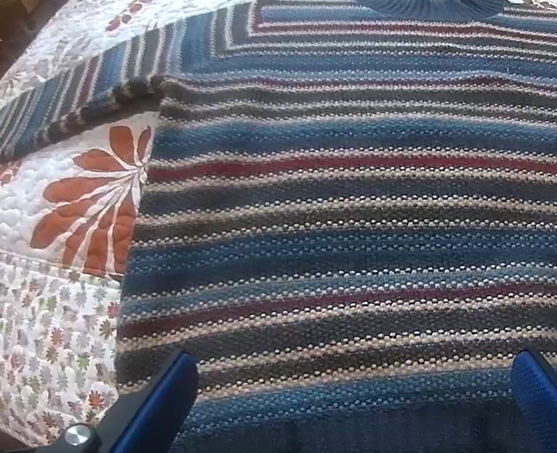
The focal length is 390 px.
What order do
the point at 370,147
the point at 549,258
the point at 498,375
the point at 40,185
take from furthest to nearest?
1. the point at 40,185
2. the point at 370,147
3. the point at 549,258
4. the point at 498,375

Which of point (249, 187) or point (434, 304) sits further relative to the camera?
point (249, 187)

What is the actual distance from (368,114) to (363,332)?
175 millimetres

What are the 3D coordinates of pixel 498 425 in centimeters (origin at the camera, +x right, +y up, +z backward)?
(11.9, -11.4, -17.4)

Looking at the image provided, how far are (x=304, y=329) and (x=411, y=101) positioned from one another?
20.5 centimetres

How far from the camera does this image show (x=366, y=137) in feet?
0.951

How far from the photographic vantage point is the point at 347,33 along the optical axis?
369mm

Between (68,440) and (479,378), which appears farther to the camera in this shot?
(479,378)

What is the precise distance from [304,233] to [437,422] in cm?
14.6

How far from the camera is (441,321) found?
0.702 ft

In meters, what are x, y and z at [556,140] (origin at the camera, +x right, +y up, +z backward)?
(0.221, 0.073, -0.254)

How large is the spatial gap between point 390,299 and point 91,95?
388 mm

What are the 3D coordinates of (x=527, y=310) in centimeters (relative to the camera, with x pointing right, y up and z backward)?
(15.2, -5.2, -20.2)

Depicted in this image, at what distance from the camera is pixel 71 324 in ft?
0.898

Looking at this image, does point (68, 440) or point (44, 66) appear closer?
point (68, 440)

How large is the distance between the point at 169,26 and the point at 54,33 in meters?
0.332

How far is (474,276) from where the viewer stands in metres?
0.224

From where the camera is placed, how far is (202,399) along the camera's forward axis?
222 millimetres

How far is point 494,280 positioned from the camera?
21.8cm

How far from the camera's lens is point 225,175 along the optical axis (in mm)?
289

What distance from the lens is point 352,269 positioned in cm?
24.5

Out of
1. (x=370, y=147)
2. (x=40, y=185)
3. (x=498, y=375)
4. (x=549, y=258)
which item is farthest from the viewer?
(x=40, y=185)

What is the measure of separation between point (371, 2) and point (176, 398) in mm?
454
